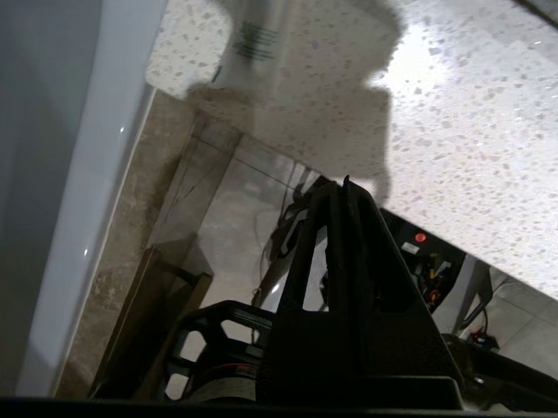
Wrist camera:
- What's the depth to the spot at pixel (522, 309)? Answer in inches.
- 48.6 inches.
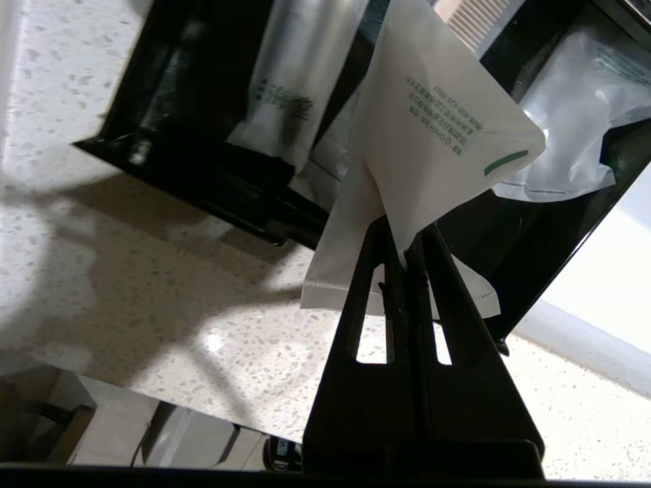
- What's the depth to the spot at pixel (188, 295)? Answer in inches.
- 9.5 inches.
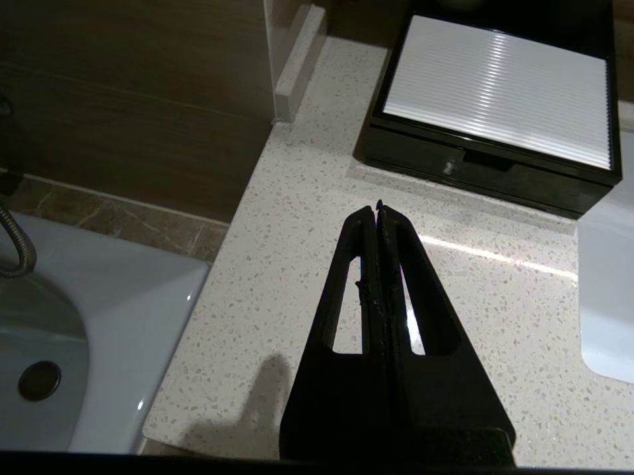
- What's the depth to the spot at pixel (605, 159)? Answer in inches.
- 13.6 inches.
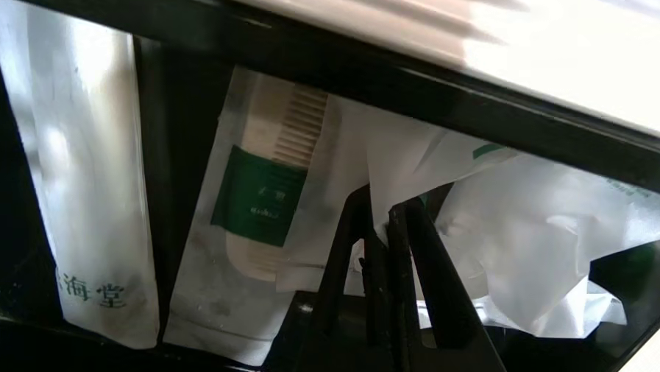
- What's the depth to the spot at pixel (90, 1)? Answer in inches.
- 2.7 inches.
